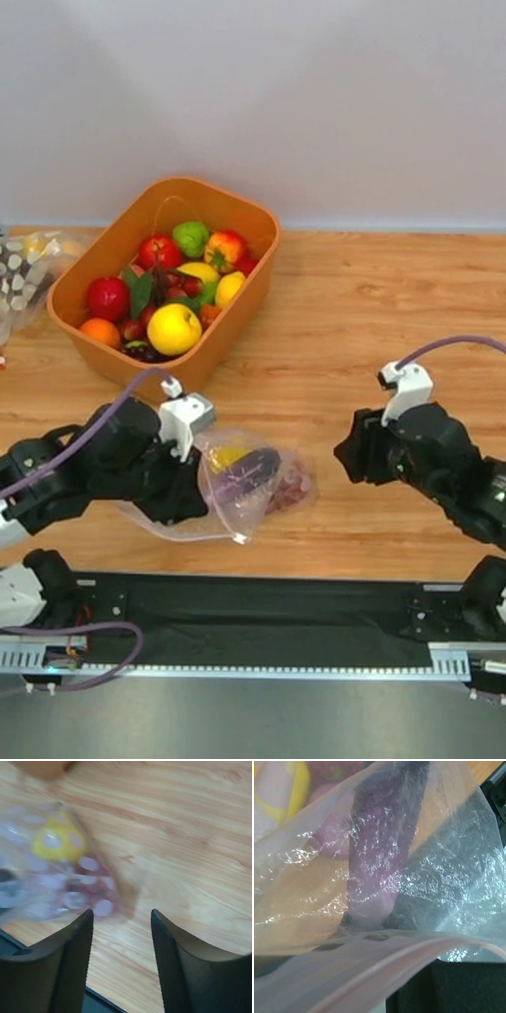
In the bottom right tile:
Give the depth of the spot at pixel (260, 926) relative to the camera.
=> Depth: 8.4 inches.
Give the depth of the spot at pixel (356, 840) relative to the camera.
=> Depth: 9.6 inches.
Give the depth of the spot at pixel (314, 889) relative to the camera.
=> Depth: 9.2 inches.
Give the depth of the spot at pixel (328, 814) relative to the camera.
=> Depth: 9.4 inches.
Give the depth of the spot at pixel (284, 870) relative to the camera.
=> Depth: 8.7 inches.
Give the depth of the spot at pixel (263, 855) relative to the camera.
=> Depth: 8.3 inches.
